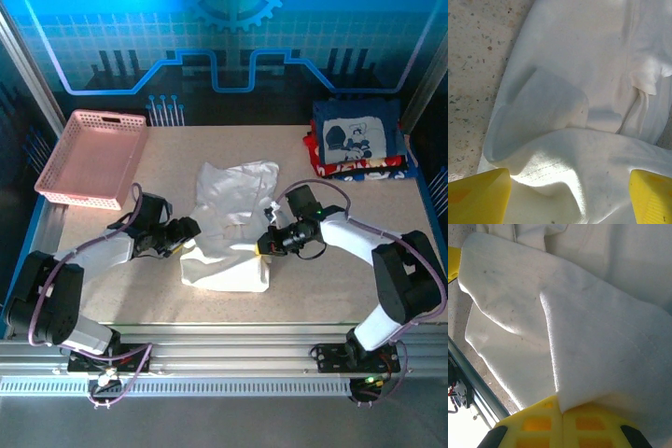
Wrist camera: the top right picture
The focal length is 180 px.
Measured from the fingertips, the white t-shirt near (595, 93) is 0.096 m away.
